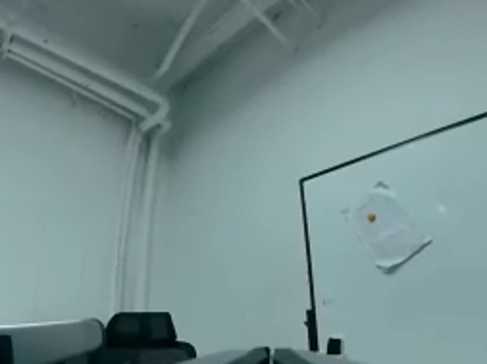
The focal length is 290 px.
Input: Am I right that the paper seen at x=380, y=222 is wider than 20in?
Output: no
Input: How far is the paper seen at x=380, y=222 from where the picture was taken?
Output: 105.6cm
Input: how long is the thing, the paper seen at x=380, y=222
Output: 29.2cm
